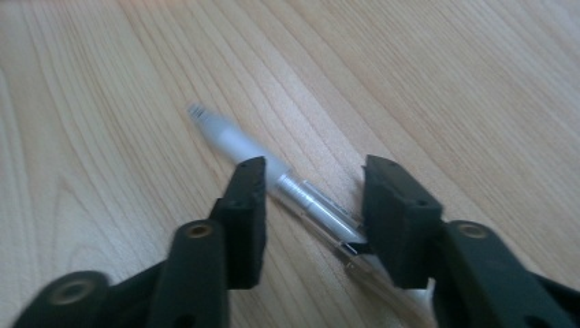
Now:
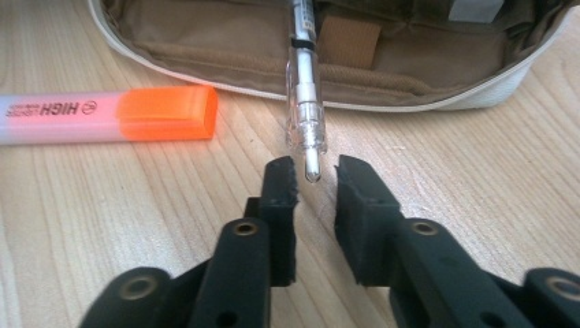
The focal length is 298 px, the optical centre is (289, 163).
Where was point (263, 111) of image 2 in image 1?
out of view
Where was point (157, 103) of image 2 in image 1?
out of view
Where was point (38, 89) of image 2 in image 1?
out of view
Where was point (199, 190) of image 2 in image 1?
[172, 22]
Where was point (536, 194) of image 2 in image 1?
[429, 18]
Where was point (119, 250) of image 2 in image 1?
[102, 64]
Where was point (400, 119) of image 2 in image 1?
out of view
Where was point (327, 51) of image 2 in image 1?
out of view
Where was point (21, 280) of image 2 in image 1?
[14, 87]
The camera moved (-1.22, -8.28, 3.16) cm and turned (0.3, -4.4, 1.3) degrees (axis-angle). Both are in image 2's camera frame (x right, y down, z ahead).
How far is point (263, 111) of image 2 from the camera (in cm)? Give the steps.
Match in image 1: out of view, so can't triangulate
Estimated depth ~ 13.7 cm
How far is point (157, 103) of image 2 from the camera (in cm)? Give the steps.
Match in image 1: out of view, so can't triangulate
Estimated depth ~ 12.7 cm
